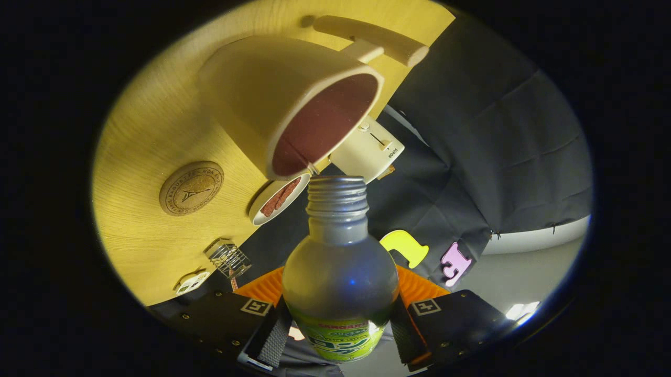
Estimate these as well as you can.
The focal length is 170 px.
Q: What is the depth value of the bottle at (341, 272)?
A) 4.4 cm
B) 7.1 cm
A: B
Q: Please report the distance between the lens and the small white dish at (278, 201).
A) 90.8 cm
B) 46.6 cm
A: B
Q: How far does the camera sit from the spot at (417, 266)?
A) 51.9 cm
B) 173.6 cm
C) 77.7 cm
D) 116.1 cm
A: C
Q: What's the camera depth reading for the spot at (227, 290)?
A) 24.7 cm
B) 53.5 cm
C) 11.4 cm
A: B
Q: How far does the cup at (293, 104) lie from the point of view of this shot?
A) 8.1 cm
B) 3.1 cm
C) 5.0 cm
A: C
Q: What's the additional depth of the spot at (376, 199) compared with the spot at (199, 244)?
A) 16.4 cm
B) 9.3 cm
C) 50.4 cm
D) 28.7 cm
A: C
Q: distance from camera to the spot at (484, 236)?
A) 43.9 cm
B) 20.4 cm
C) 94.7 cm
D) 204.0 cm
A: C
